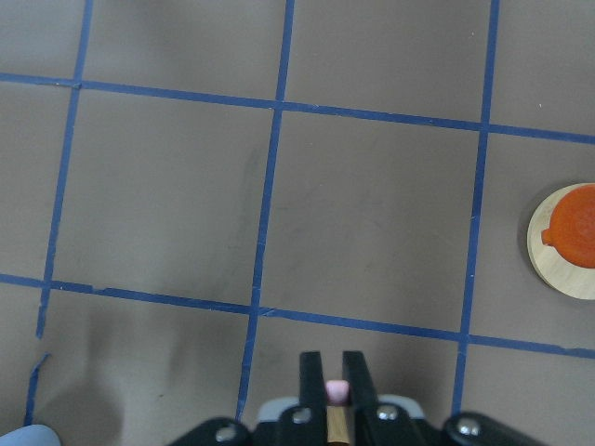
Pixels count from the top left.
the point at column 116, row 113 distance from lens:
19.9 inches
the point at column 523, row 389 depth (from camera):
18.6 inches
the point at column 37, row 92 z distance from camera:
20.1 inches
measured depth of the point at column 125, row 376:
19.4 inches
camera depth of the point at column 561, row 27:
19.2 inches
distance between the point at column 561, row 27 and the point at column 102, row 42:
21.0 inches
